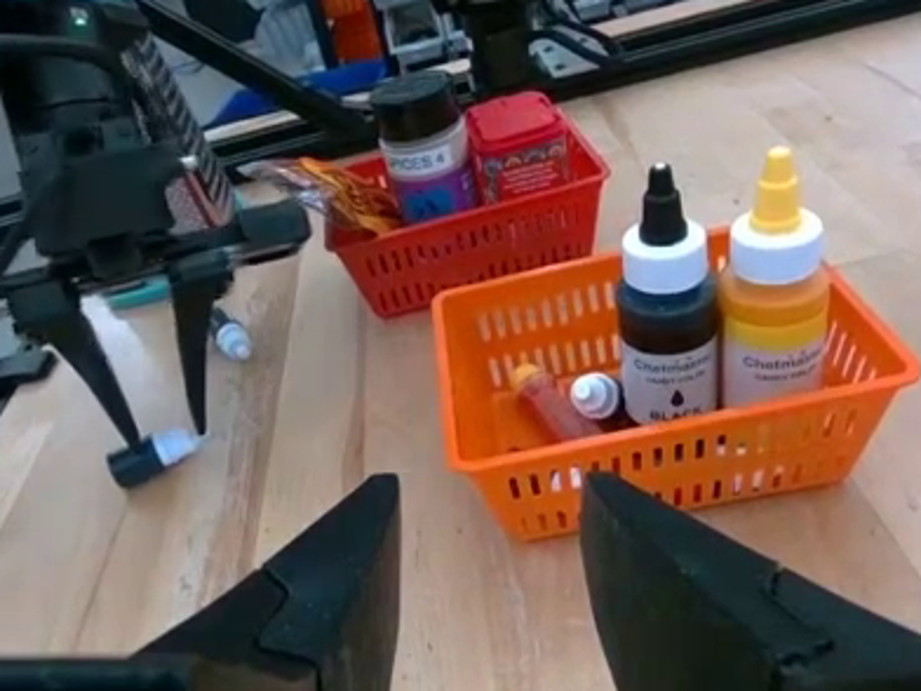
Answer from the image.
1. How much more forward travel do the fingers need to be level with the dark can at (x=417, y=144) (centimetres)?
31.5 centimetres
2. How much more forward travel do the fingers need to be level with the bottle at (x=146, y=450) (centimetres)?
23.4 centimetres
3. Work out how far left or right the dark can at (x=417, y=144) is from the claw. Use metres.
left: 0.012 metres
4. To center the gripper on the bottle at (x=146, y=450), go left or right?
left
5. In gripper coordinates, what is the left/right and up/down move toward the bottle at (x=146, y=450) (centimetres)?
left: 14.2 centimetres, down: 10.7 centimetres
